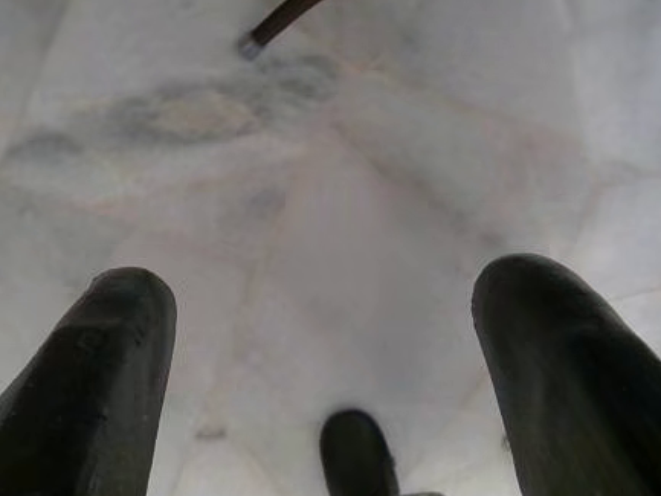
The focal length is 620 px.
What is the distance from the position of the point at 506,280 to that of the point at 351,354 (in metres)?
0.56

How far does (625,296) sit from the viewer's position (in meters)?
0.68

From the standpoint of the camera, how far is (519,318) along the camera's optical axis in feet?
0.30

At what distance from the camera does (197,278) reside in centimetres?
65.9

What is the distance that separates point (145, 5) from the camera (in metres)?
0.71

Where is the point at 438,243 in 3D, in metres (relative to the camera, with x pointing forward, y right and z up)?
(0.672, 0.114, 0.004)

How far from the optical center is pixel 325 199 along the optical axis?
67.4cm

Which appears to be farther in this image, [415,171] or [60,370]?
[415,171]

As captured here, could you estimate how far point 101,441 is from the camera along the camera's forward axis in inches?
2.40

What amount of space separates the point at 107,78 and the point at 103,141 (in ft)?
0.24

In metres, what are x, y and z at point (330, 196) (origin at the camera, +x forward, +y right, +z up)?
(0.675, -0.001, 0.055)

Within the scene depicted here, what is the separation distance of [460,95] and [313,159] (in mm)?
175

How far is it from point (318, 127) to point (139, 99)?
7.95 inches

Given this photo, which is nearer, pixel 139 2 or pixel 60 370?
pixel 60 370

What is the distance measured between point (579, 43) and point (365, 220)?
12.16 inches

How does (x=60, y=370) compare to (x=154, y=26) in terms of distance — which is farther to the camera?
(x=154, y=26)

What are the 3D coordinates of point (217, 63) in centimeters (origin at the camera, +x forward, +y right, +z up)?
(69.2, -12.6, 20.5)

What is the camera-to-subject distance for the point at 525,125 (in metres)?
0.69

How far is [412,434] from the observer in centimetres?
64.3

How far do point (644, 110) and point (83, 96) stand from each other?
0.62 meters

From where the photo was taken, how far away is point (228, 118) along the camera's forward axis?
2.242 ft
